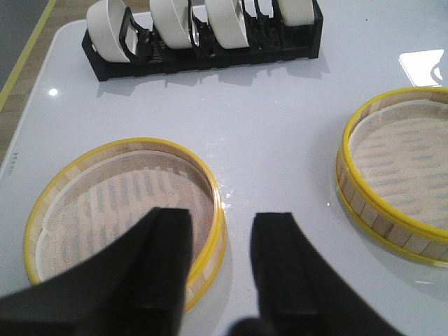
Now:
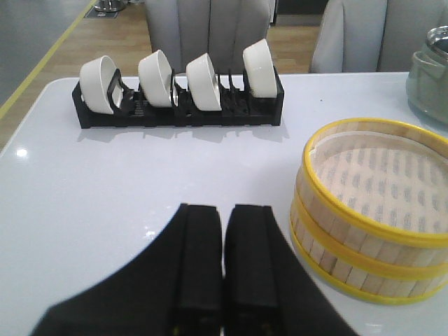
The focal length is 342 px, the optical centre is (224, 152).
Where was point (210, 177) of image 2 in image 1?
[242, 129]
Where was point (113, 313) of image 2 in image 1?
on the gripper
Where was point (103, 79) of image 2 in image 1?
[112, 23]
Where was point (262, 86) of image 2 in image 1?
[296, 12]
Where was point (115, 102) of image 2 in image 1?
[130, 48]
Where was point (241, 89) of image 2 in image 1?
[270, 15]
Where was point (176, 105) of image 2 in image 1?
[197, 44]
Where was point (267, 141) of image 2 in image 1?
[304, 78]
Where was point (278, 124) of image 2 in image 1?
[316, 56]
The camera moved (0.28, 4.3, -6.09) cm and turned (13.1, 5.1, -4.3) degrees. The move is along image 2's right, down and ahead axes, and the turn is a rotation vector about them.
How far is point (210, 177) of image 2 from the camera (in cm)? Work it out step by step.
In image 1: (242, 129)
Lens distortion: small
Corrected for the turn = (242, 129) rotated by (-13.1, -5.1, 4.3) degrees = (210, 208)
Parallax in y = 208 - 177 = 31 px
Pixels from centre = 208 - 152 = 56 px
Depth = (focal length × move down - pixels from centre × move ahead) / parallax = (342 × 4.3 - 56 × (-6.09)) / 31 = (1470.6 - (-341.04)) / 31 = 1811.64 / 31 = 58.4 cm
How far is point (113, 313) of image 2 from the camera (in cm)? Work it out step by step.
In image 1: it moves with the camera, so can't triangulate
Depth by eye ≈ 6.4 cm
